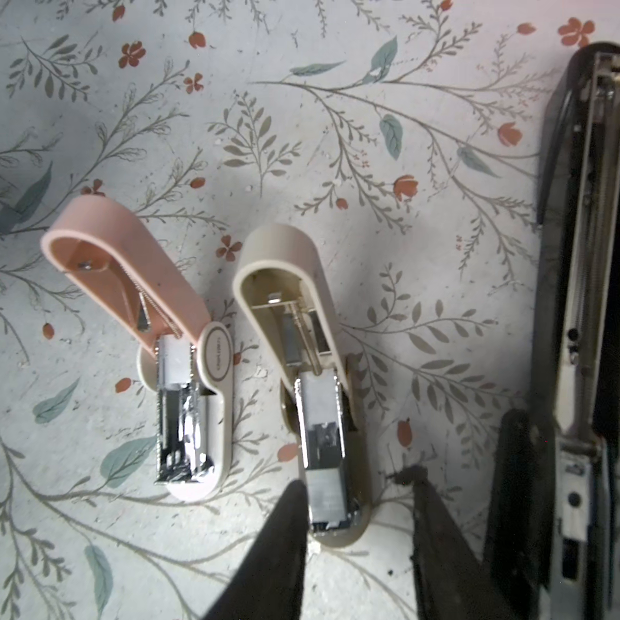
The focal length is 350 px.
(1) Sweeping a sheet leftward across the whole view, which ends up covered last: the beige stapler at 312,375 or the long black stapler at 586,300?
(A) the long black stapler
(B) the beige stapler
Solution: B
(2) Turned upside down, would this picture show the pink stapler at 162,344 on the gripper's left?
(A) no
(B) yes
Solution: A
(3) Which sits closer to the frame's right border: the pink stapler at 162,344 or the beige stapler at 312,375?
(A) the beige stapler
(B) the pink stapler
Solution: A
